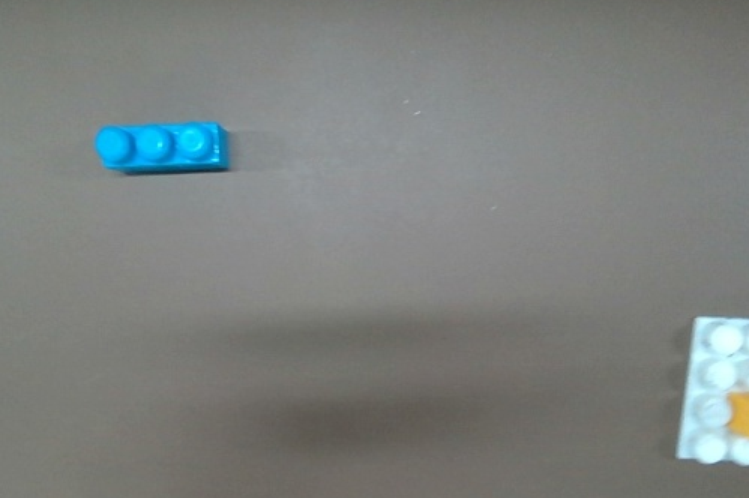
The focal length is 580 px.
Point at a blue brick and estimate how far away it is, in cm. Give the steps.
Pixel: (149, 147)
Endpoints: (96, 150), (227, 145)
Span in the image = sqrt((227 - 96)^2 + (150 - 145)^2) = 131 px
Physical span: about 9.9 cm
Distance = focal length * physical span / span in the image = 580 * 9.9 / 131 = 43.8 cm
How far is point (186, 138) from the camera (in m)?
0.436
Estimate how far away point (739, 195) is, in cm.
48.2
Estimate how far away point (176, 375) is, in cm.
52.2
